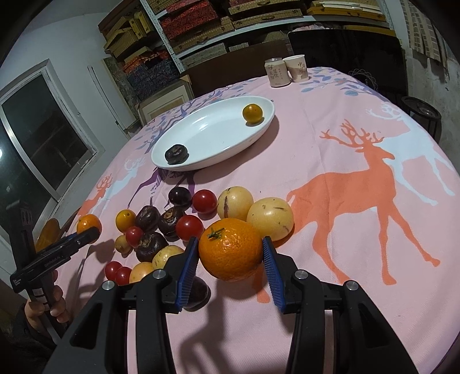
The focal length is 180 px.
Q1. What distance separates the smooth yellow-orange fruit located at (230, 244) from the camera, in centimeters?
A1. 10.3

Q2. How far should the jaws open to grab the smooth yellow-orange fruit located at (230, 244), in centimeters?
A2. 4.1

Q3. Along the viewing direction, how far away is the pale yellow fruit located at (270, 215), in centimeters?
A3. 14.5

Q4. What's the depth to the white plate located at (216, 131), in centimeters?
A4. 35.0

